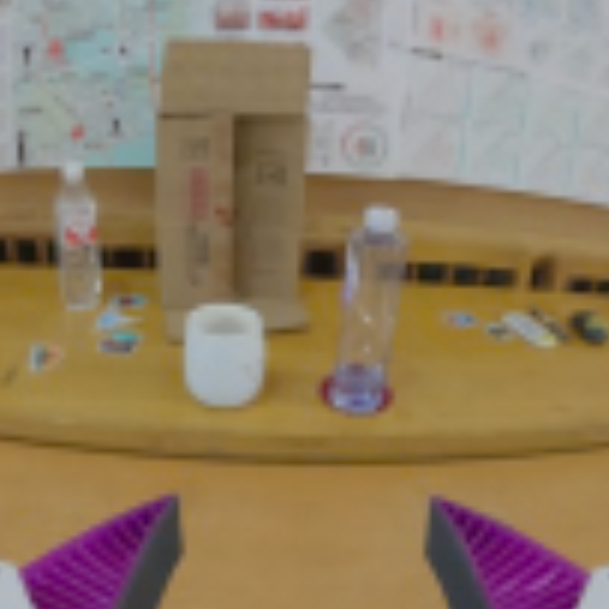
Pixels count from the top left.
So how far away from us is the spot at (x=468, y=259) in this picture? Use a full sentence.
The camera is separated from the spot at (x=468, y=259) by 100.4 cm.

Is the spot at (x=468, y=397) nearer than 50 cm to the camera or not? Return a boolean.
False

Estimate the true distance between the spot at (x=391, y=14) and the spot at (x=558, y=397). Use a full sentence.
The spot at (x=391, y=14) and the spot at (x=558, y=397) sit about 68.4 cm from each other.

